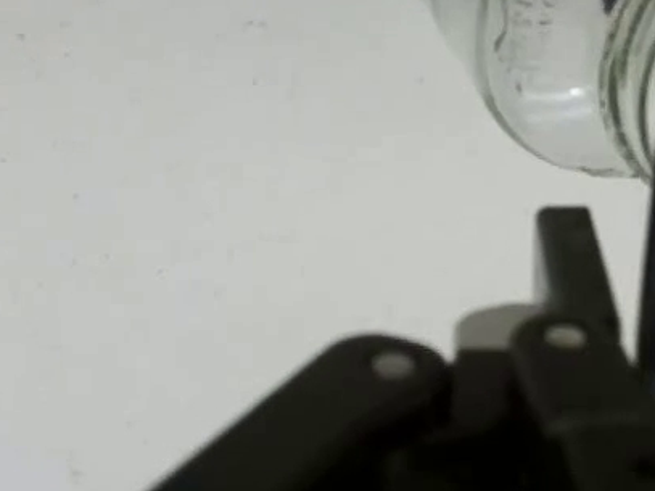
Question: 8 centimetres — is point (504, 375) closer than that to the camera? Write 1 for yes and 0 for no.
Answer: 0

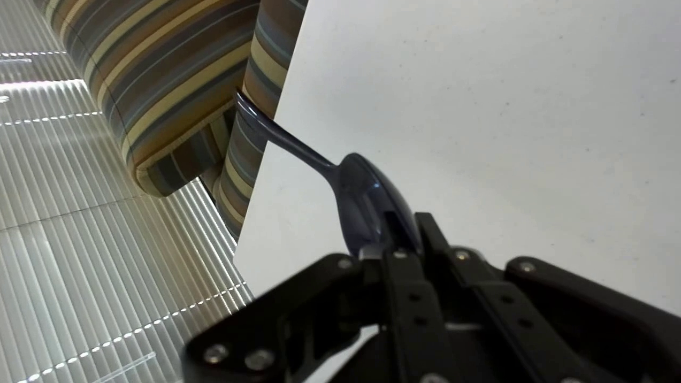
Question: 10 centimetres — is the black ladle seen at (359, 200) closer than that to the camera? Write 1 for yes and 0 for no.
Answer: 0

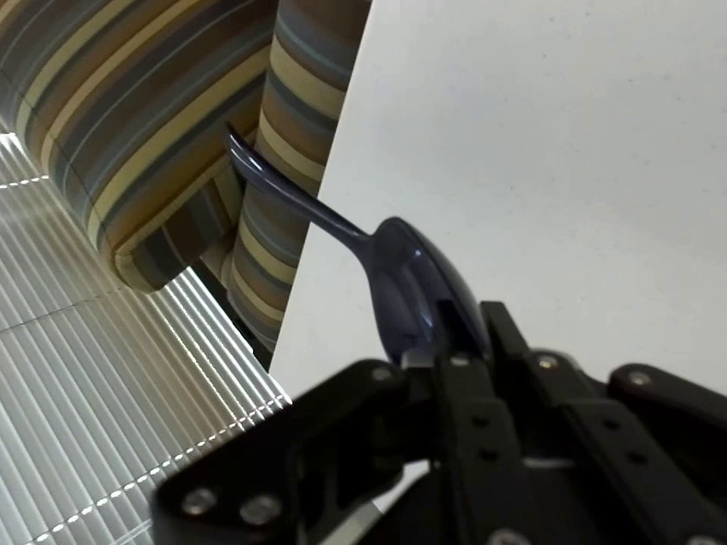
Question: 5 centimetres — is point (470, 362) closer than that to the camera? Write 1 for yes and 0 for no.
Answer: 0

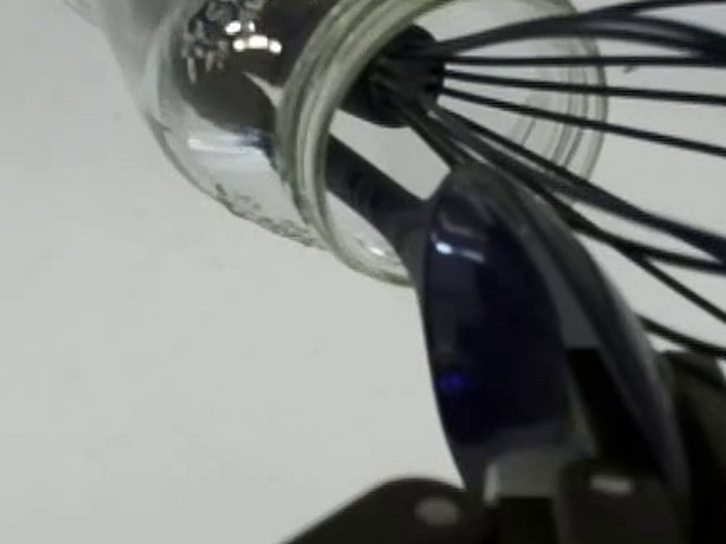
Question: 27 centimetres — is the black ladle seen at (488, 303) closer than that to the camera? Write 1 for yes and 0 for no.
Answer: 1

